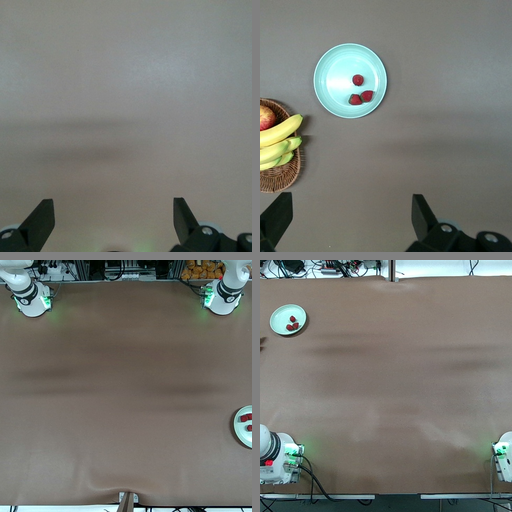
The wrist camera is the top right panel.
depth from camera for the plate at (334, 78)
about 22.3 inches
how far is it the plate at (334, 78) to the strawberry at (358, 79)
about 2.8 inches
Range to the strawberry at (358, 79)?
about 21.4 inches
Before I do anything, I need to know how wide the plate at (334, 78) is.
about 7.8 inches
